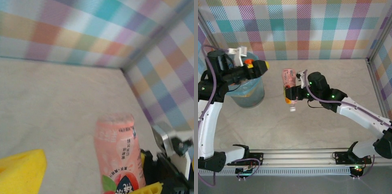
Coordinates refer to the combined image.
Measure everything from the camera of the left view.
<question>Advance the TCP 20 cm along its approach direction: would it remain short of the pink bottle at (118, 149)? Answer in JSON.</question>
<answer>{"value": false}</answer>
